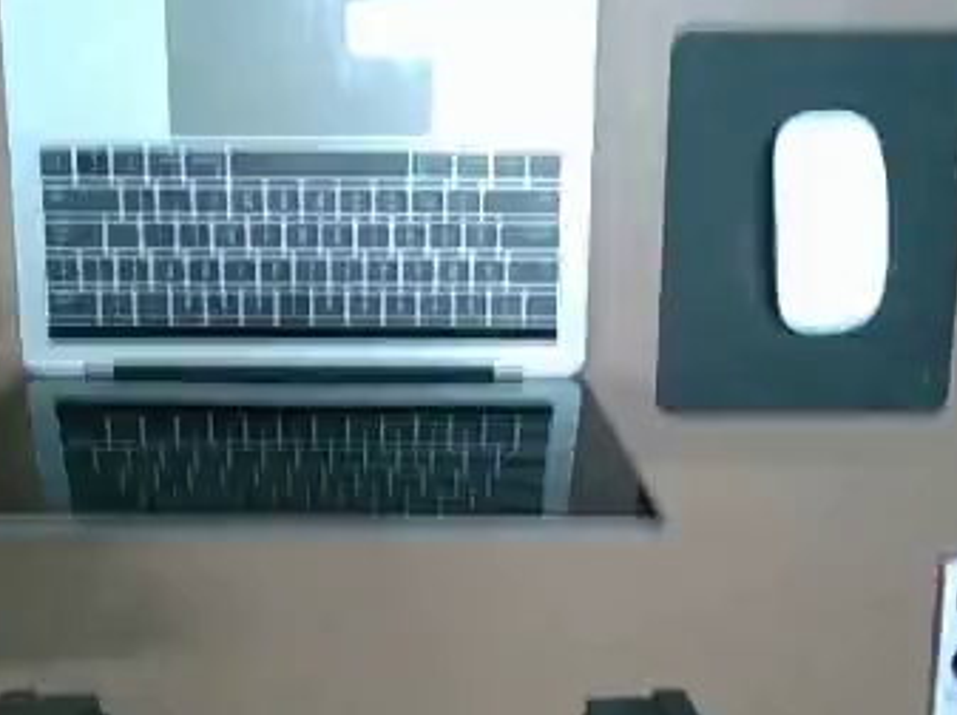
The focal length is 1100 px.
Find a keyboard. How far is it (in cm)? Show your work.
Location: (171, 239)
Endpoints: (46, 244), (558, 244)
Size in the image = 558 - 46 = 512 px
Actual size ≈ 27.2 cm
Distance = focal length × actual size / size in the image = 1100 × 27.2 / 512 = 58.4 cm
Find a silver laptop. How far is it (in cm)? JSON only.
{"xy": [305, 177], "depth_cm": 57.8}
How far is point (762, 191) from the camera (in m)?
0.586
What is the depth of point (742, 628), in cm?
63.6
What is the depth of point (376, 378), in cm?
60.0
